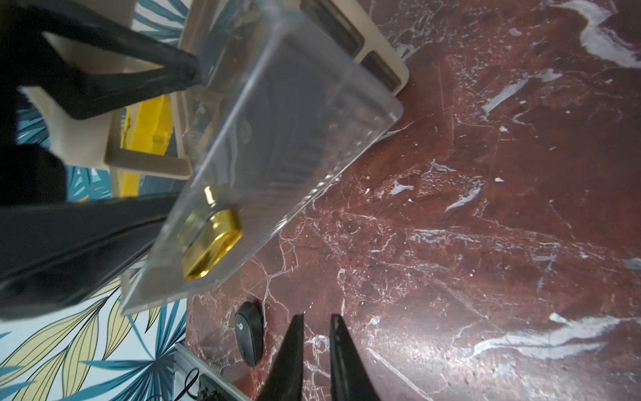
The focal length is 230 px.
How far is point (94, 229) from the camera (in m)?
0.07
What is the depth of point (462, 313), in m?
0.20
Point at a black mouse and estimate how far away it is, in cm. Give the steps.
Position in the image: (248, 315)
Opposite edges: (235, 334), (262, 333)
Apparent size = √((262 - 235)² + (334 - 333)²) = 27 px
True size ≈ 4.9 cm
Depth = focal length × true size / apparent size = 230 × 4.9 / 27 = 41.7 cm
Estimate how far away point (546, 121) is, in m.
0.17
